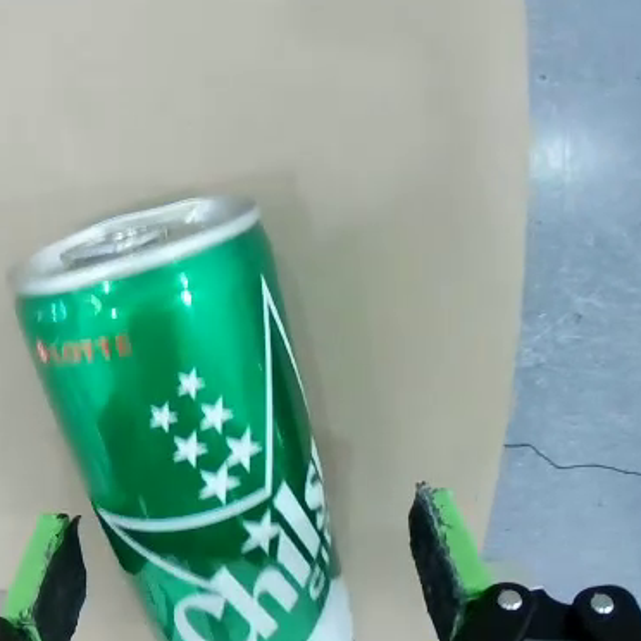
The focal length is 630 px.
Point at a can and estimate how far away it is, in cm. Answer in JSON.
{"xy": [197, 476], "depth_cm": 11.3}
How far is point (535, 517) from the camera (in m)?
1.254
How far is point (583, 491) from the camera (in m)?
1.230
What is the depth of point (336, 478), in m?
0.180
